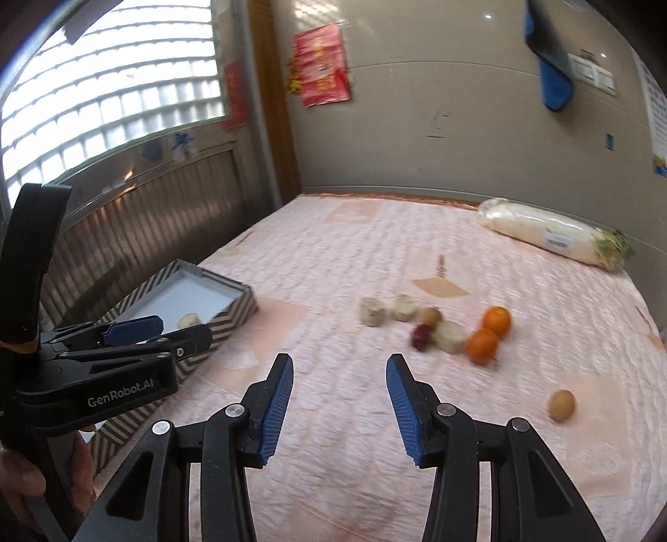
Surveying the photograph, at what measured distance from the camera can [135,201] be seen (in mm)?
400

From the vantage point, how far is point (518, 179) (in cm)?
52.8

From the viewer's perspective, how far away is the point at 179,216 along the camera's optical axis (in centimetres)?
51.9

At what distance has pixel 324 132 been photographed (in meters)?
0.702

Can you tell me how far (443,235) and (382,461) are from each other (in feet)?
1.245

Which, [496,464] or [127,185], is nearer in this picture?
[496,464]

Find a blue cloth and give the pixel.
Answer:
(554, 84)

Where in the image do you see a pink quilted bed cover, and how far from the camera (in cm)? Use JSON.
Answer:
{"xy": [333, 259], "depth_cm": 39.2}

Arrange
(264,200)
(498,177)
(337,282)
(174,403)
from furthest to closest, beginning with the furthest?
(264,200) → (498,177) → (337,282) → (174,403)

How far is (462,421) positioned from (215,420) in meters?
0.079

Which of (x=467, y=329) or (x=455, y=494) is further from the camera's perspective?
(x=467, y=329)

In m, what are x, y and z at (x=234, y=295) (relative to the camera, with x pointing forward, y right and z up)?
(0.331, -0.135, 0.000)

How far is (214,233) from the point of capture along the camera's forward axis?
2.072 ft

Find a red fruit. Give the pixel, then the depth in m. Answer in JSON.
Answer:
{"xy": [421, 337], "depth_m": 0.231}

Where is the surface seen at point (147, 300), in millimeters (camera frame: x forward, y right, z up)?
(362, -326, -9)

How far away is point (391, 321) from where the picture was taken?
27.3 centimetres

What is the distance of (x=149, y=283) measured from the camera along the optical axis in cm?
35.9

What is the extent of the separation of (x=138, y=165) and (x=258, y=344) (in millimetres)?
479

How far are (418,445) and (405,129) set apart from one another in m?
0.763

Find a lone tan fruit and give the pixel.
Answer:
[562, 405]

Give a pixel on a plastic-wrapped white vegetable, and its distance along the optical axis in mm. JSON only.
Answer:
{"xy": [550, 237], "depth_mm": 315}

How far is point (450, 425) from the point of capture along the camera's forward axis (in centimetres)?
6.6
